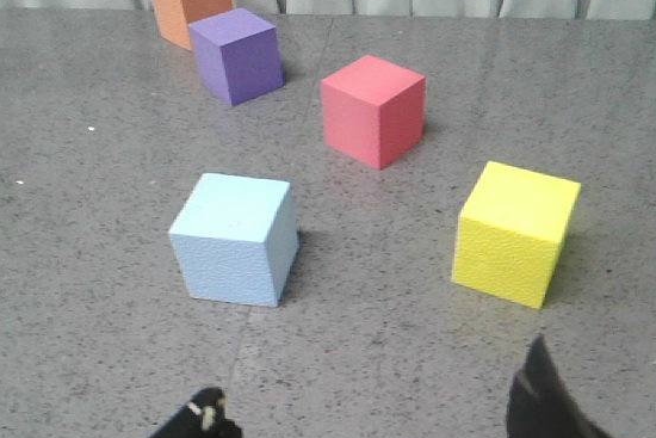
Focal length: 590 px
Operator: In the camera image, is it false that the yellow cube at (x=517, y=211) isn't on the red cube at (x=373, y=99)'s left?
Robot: No
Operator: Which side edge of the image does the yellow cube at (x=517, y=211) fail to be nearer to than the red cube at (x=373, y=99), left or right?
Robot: Left
